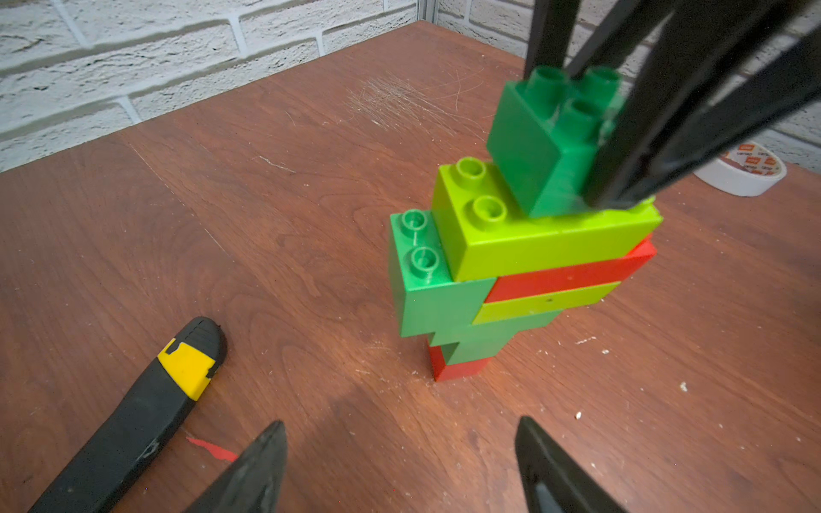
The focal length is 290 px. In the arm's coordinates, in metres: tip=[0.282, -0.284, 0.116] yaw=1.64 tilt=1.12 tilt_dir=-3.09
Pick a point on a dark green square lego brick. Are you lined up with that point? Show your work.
Dark green square lego brick: pixel (437, 303)
Going straight down, the gripper lands at: (399, 461)
Error right in the picture ≈ 0.011 m
Error up in the picture ≈ 0.031 m
Picture right, in the arm's axes = (cos(yaw), sin(yaw)) = (cos(1.64), sin(1.64)) = (-0.069, 0.998)
Picture up, in the arm's axes = (-sin(yaw), cos(yaw)) = (-0.998, -0.069)
Move = error right × picture right + error up × picture up = 0.011 × (-0.069, 0.998) + 0.031 × (-0.998, -0.069) = (-0.032, 0.009) m
Goal = tip + move = (0.282, -0.284) + (-0.032, 0.009) = (0.250, -0.275) m
Length of the move = √((-0.032)² + 0.009²) = 0.033 m
Lined up (within 0.02 m)? 0.033 ≥ 0.02, so no
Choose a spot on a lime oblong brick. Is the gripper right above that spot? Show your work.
Lime oblong brick: pixel (494, 243)
Going straight down, the gripper lands at: (399, 461)
Error right in the picture ≈ 0.022 m
Error up in the picture ≈ 0.033 m
Picture right, in the arm's axes = (cos(yaw), sin(yaw)) = (cos(1.64), sin(1.64)) = (-0.069, 0.998)
Picture up, in the arm's axes = (-sin(yaw), cos(yaw)) = (-0.998, -0.069)
Move = error right × picture right + error up × picture up = 0.022 × (-0.069, 0.998) + 0.033 × (-0.998, -0.069) = (-0.034, 0.020) m
Goal = tip + move = (0.282, -0.284) + (-0.034, 0.020) = (0.248, -0.264) m
Length of the move = √((-0.034)² + 0.020²) = 0.039 m
Lined up (within 0.02 m)? 0.039 ≥ 0.02, so no
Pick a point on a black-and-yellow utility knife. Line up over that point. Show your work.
Black-and-yellow utility knife: pixel (98, 476)
Going straight down, the gripper lands at: (399, 461)
Error right in the picture ≈ -0.164 m
Error up in the picture ≈ -0.009 m
Picture right, in the arm's axes = (cos(yaw), sin(yaw)) = (cos(1.64), sin(1.64)) = (-0.069, 0.998)
Picture up, in the arm's axes = (-sin(yaw), cos(yaw)) = (-0.998, -0.069)
Move = error right × picture right + error up × picture up = -0.164 × (-0.069, 0.998) + (-0.009) × (-0.998, -0.069) = (0.020, -0.163) m
Goal = tip + move = (0.282, -0.284) + (0.020, -0.163) = (0.302, -0.447) m
Length of the move = √(0.020² + (-0.163)²) = 0.164 m
Lined up to begin with (within 0.02 m)? 0.164 ≥ 0.02, so no
